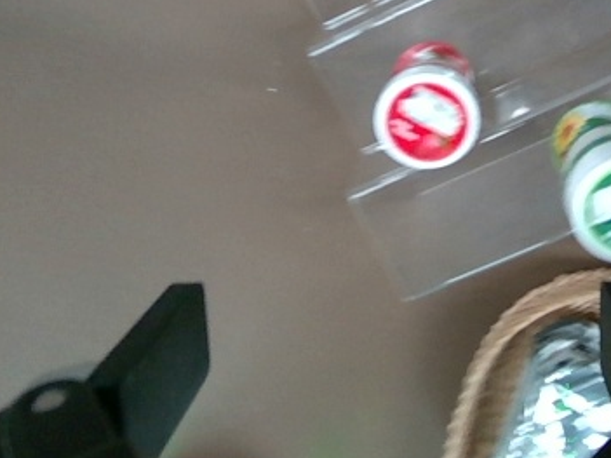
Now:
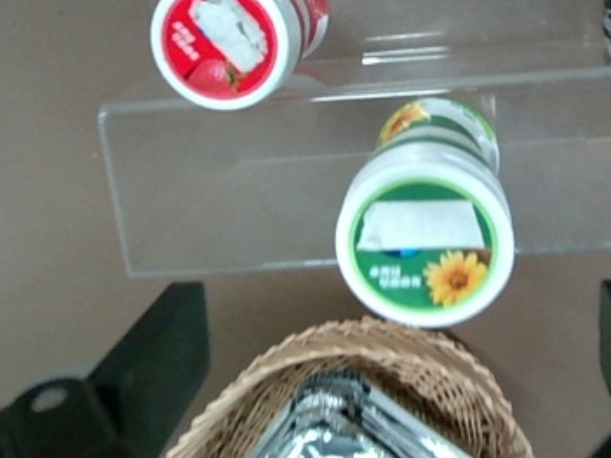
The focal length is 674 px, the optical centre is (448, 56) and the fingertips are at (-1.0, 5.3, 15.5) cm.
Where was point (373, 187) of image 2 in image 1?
[588, 185]
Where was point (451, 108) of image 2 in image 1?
[599, 108]
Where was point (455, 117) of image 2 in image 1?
[604, 113]
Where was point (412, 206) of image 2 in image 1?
out of view
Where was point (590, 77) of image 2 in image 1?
out of view
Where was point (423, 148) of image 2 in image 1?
[604, 148]
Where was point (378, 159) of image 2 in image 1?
[578, 165]
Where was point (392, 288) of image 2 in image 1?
out of view
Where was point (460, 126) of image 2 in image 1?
[610, 118]
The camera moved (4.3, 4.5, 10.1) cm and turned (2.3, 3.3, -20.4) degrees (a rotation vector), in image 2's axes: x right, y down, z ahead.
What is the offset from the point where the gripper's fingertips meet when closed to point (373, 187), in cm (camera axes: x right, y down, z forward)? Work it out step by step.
Same point in image 1: (588, 185)
Lens distortion: small
With the camera's turn undone = (588, 185) rotated by (-2.3, -3.3, 20.4) degrees = (492, 246)
Parallax in x = 492 − 373 = 119 px
Pixels from centre = 492 − 448 = 44 px
Depth = (focal length × move right − pixels from centre × move ahead) / parallax = (674 × 4.3 − 44 × 10.1) / 119 = (2898.2 − 444.4) / 119 = 2453.8 / 119 = 20.6 cm
Right of the camera = (x − centre x) × depth / focal length = (373 − 448) × 20.6 / 674 = -2.3 cm
Down from the camera = (y − centre y) × depth / focal length = (187 − 56) × 20.6 / 674 = 4.0 cm
From the fingertips = (right, down, depth) − fingertips = (-2.3, 4.0, 20.6) − (-1.0, 5.3, 15.5) = (-1.3, -1.3, 5.1) cm
Between the fingers? no
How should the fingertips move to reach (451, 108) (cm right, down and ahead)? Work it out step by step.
Same point in image 1: (599, 108)
Lens distortion: small
With the camera's turn undone = (599, 108) rotated by (-2.3, -3.3, 20.4) degrees = (528, 177)
Parallax in x = 528 − 451 = 77 px
Pixels from centre = 528 − 448 = 80 px
Depth = (focal length × move right − pixels from centre × move ahead) / parallax = (674 × 4.3 − 80 × 10.1) / 77 = (2898.2 − 808) / 77 = 2090.2 / 77 = 27.1 cm
Right of the camera = (x − centre x) × depth / focal length = (451 − 448) × 27.1 / 674 = 0.1 cm
Down from the camera = (y − centre y) × depth / focal length = (108 − 56) × 27.1 / 674 = 2.1 cm
From the fingertips = (right, down, depth) − fingertips = (0.1, 2.1, 27.1) − (-1.0, 5.3, 15.5) = (1.1, -3.2, 11.6) cm
Between the fingers? no
